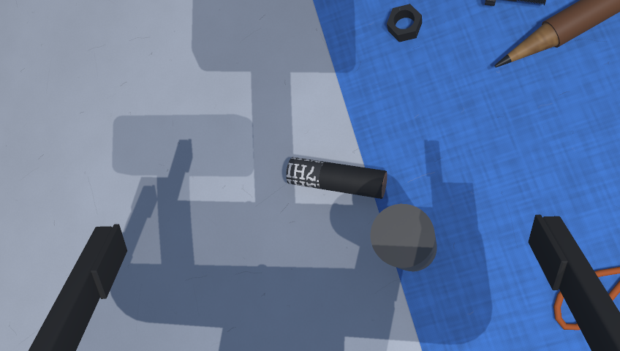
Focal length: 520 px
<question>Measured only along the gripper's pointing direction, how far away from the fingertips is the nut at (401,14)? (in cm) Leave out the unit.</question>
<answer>17.9</answer>
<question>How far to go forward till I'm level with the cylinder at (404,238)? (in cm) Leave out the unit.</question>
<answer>4.9</answer>
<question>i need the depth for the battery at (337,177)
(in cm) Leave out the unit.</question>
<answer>26.0</answer>
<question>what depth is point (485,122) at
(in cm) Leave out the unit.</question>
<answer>26.2</answer>
